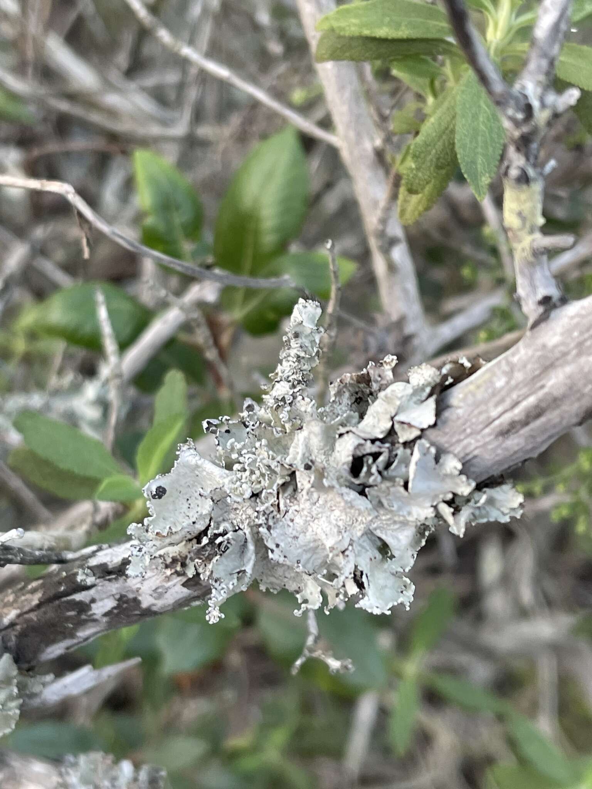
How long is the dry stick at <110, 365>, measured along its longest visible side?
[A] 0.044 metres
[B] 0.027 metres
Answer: [A] 0.044 metres
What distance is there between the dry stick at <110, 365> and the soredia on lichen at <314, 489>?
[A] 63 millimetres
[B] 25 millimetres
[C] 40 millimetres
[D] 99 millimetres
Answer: [D] 99 millimetres
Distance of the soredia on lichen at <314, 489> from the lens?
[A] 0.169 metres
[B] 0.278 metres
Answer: [A] 0.169 metres
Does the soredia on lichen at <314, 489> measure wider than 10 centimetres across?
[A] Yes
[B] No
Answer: [B] No
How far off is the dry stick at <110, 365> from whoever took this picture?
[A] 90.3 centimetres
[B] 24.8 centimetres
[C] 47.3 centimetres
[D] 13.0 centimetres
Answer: [B] 24.8 centimetres
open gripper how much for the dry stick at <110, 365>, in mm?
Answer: 3 millimetres
